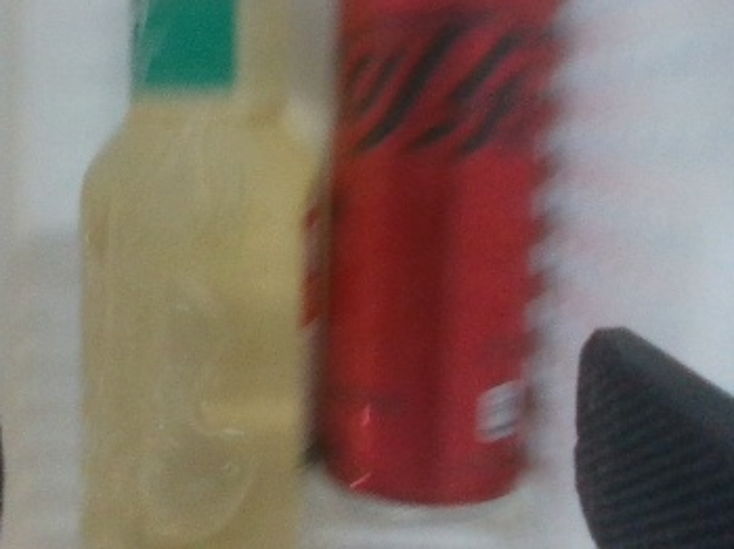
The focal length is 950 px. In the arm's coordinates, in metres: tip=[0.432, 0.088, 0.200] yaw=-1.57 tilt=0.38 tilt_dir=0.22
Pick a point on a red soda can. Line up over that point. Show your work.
Red soda can: pixel (435, 216)
Going straight down, the gripper lands at: (329, 298)
Gap right in the image ≈ 0.025 m
Gap up in the image ≈ 0.020 m
Image right, in the arm's axes = (cos(yaw), sin(yaw)) = (cos(-1.57), sin(-1.57)) = (0.001, -1.000)
Image up, in the arm's axes = (-sin(yaw), cos(yaw)) = (1.000, 0.001)
Move = gap right × image right + gap up × image up = 0.025 × (0.001, -1.000) + 0.020 × (1.000, 0.001) = (0.020, -0.025) m
New position = tip + move = (0.432, 0.088) + (0.020, -0.025) = (0.452, 0.063) m
Length of the move = √(0.020² + (-0.025)²) = 0.032 m
Lined up before moving (within 0.02 m)? 0.032 ≥ 0.02, so no
